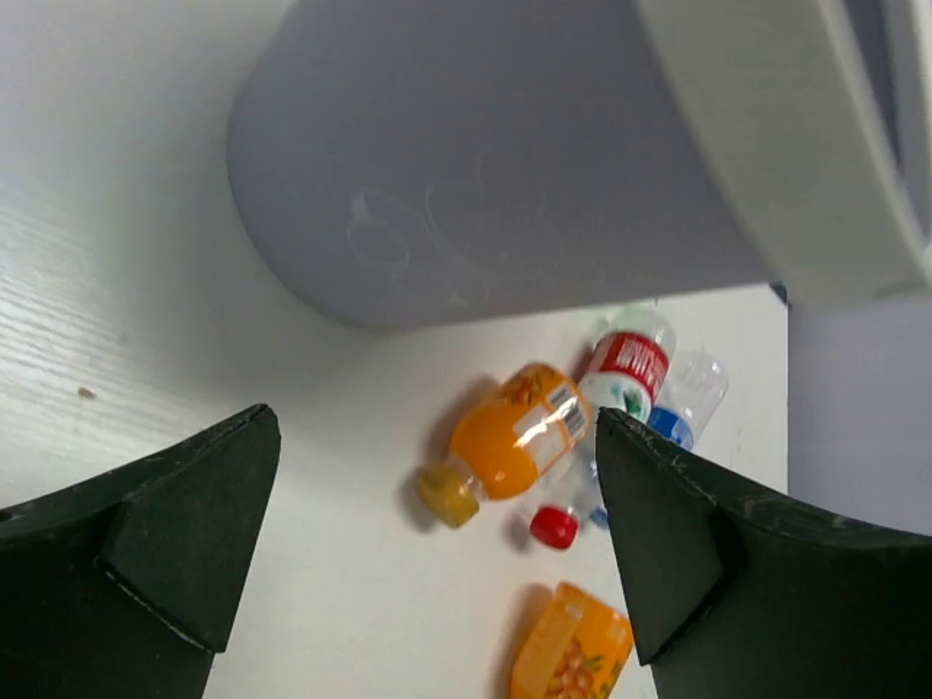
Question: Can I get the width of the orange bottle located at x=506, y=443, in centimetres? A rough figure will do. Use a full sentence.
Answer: To grasp the orange bottle located at x=506, y=443, the gripper must open about 6 centimetres.

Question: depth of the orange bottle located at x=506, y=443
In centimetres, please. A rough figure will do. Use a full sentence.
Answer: The estimated depth of the orange bottle located at x=506, y=443 from the camera is 35 centimetres.

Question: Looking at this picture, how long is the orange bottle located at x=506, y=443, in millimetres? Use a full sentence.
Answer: The actual length of the orange bottle located at x=506, y=443 is close to 121 millimetres.

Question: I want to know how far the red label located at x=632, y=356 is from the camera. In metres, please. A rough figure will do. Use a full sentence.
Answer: Seen from the camera, the red label located at x=632, y=356 lies at a depth of 0.47 metres.

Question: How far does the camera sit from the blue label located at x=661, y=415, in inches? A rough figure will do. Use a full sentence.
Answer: Measured from the camera, the blue label located at x=661, y=415 is 19 inches away.

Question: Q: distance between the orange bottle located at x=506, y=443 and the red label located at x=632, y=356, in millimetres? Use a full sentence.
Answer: A string stretched from the orange bottle located at x=506, y=443 to the red label located at x=632, y=356 would measure 174 millimetres.

